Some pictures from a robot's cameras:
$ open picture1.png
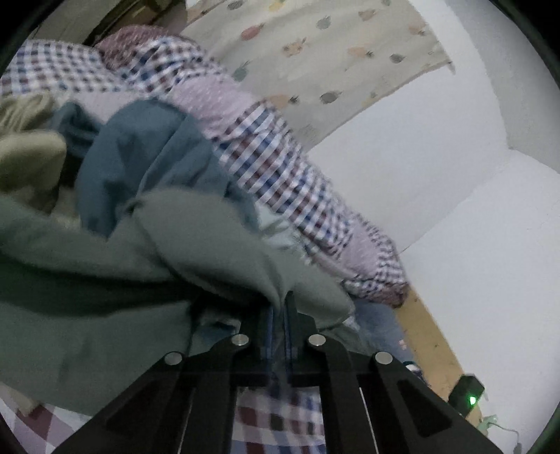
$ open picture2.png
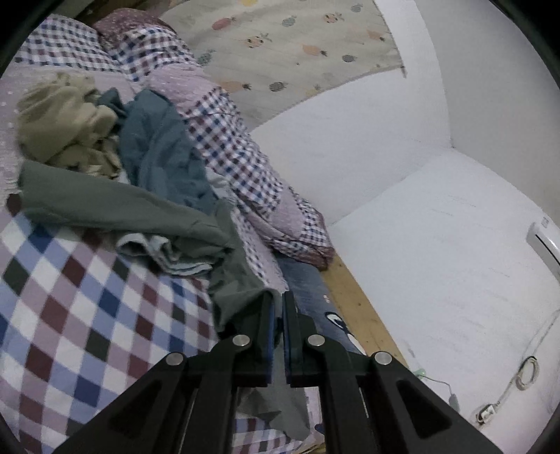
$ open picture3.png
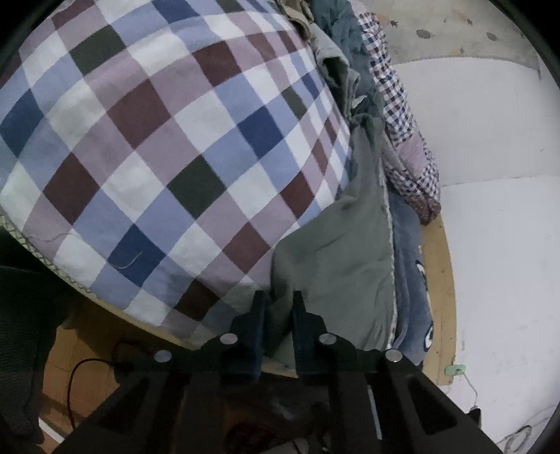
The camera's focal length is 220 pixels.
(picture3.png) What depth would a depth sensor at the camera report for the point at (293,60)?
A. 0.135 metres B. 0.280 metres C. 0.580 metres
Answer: A. 0.135 metres
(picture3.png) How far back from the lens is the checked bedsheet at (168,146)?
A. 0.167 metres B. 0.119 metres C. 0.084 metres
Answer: C. 0.084 metres
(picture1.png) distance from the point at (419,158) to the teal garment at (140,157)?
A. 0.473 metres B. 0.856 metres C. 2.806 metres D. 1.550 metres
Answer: D. 1.550 metres
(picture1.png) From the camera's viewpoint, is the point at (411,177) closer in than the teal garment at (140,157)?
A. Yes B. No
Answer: B. No
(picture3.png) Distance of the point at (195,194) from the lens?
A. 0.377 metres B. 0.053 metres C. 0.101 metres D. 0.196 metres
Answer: C. 0.101 metres
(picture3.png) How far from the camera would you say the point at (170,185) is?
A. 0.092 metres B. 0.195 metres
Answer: A. 0.092 metres
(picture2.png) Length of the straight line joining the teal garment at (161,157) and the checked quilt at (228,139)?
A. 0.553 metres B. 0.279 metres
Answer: A. 0.553 metres
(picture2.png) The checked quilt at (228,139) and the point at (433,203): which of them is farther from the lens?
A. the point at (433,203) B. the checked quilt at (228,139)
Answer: A. the point at (433,203)
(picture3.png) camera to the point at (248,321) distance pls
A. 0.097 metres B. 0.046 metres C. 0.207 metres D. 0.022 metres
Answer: A. 0.097 metres
